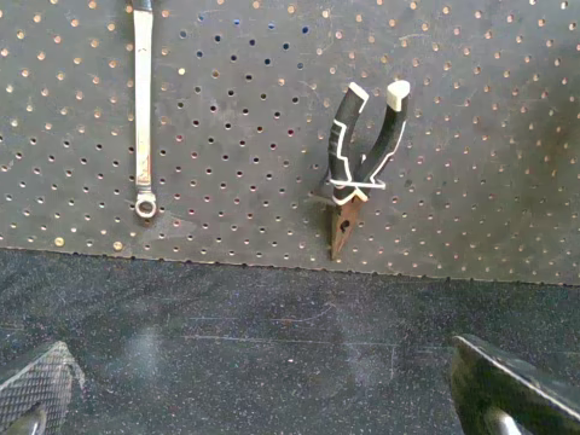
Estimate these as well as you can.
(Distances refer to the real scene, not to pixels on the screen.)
How much distance lies between point (462,70) and point (367,355), point to point? Roughly is fine. Reply in plain English.
=> The vector from point (462,70) to point (367,355) has a length of 234 mm.
Looking at this photo, what's the depth of point (367,355)? Roughly is fine. Reply in plain English.
=> Seen from the camera, point (367,355) lies at a depth of 308 mm.
Say which is more distant from the camera: point (487,25) or point (112,365). Reply in plain English.
=> Of point (487,25) and point (112,365), the one farther from the camera is point (487,25).
